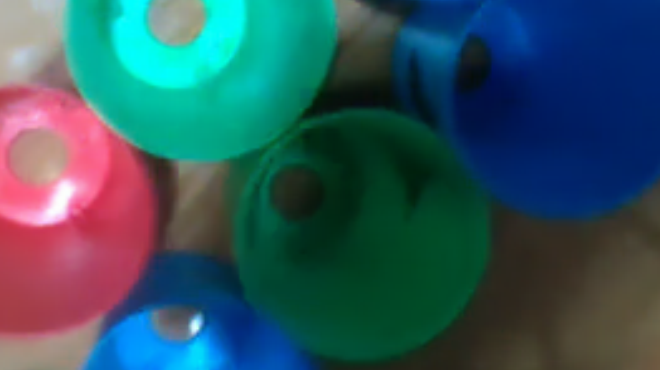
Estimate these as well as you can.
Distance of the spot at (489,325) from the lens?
about 457mm
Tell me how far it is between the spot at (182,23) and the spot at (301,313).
about 117mm
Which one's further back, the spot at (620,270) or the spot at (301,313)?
the spot at (620,270)
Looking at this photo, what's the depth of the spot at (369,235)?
about 412mm
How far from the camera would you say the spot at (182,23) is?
about 407mm
